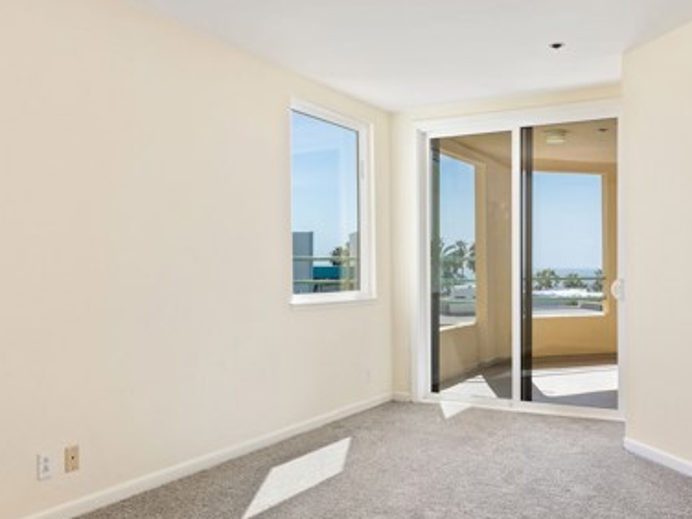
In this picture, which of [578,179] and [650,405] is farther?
[578,179]

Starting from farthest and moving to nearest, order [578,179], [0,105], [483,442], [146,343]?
1. [578,179]
2. [483,442]
3. [146,343]
4. [0,105]

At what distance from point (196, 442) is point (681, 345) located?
261 centimetres

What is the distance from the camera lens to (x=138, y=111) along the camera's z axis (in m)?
3.32

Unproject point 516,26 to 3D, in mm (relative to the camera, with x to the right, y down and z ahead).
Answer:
(882, -1200, 3474)

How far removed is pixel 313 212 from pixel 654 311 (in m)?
2.28

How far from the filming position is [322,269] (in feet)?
15.8

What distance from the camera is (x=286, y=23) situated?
11.4ft

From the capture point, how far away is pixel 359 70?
14.1ft

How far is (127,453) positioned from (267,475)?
70 centimetres

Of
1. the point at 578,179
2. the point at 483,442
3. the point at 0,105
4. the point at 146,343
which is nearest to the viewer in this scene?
the point at 0,105

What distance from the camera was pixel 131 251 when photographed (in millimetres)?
3271

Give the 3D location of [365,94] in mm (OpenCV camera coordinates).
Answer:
(147, -1187, 4912)

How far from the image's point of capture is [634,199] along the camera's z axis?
384cm

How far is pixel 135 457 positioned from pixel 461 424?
2.24 m

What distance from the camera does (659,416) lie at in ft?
11.9

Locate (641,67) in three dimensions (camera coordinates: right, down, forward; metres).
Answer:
(1.68, -1.09, 3.78)

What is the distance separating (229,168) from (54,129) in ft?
3.58

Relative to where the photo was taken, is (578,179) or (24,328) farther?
(578,179)

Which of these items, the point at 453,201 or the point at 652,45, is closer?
the point at 652,45

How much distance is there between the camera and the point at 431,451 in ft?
12.8

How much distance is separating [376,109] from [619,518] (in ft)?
11.5

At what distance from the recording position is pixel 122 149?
324cm
